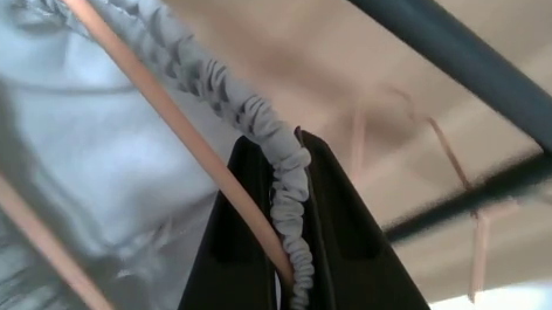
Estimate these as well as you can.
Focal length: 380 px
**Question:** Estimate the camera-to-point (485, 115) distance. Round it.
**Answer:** 22 inches.

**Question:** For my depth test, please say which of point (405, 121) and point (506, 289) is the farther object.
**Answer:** Point (506, 289).

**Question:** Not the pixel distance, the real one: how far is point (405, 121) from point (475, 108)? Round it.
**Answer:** 4 inches.

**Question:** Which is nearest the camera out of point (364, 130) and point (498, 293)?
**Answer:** Point (364, 130).

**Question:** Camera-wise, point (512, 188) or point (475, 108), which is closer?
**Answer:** Point (512, 188).

